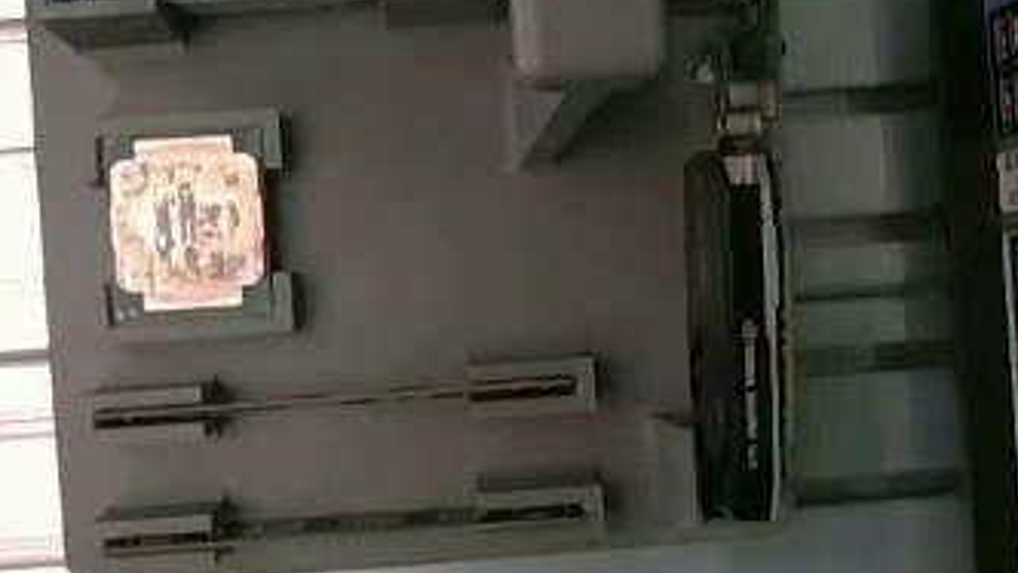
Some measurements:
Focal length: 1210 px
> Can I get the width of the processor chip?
About 4.3 cm
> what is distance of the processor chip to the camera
About 34.5 cm
